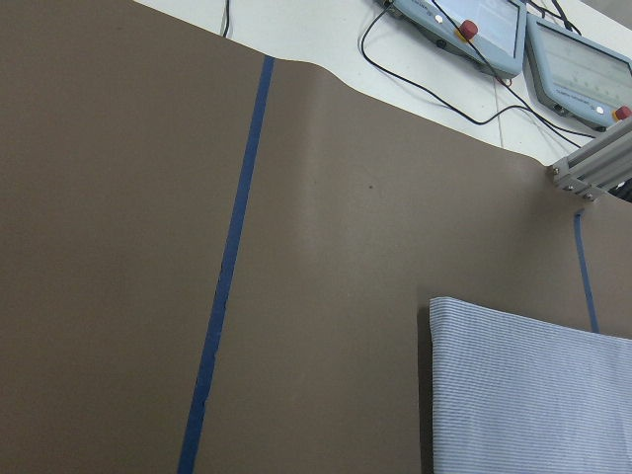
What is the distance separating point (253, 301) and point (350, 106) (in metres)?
0.240

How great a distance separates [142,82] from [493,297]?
1.234ft

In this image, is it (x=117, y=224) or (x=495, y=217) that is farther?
(x=495, y=217)

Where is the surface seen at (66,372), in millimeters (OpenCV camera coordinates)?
(-154, 82, 282)

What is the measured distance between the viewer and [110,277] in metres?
0.315

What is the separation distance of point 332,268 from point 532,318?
22.0 centimetres

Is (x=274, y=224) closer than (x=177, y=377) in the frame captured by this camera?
No

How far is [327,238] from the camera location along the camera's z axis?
0.400 m

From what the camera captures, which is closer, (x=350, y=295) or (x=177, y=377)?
(x=177, y=377)

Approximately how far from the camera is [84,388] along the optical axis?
0.927ft

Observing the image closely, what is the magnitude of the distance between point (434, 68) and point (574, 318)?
17.81 inches

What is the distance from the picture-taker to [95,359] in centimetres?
29.1

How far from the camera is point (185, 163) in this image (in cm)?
37.4

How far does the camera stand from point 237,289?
1.141 ft

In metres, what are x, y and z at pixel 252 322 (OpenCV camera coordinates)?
(-0.048, 0.062, 0.342)

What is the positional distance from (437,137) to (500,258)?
0.149 m

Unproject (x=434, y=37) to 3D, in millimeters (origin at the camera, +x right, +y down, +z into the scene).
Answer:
(195, -334, 756)

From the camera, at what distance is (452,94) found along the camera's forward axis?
0.736 metres

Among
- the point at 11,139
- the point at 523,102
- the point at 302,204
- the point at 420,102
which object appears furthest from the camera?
the point at 523,102

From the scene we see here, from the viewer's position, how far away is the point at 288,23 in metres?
0.650

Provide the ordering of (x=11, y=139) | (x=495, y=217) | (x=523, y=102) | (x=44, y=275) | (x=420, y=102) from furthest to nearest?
(x=523, y=102), (x=420, y=102), (x=495, y=217), (x=11, y=139), (x=44, y=275)

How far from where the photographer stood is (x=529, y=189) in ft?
1.773

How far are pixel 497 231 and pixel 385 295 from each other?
170mm
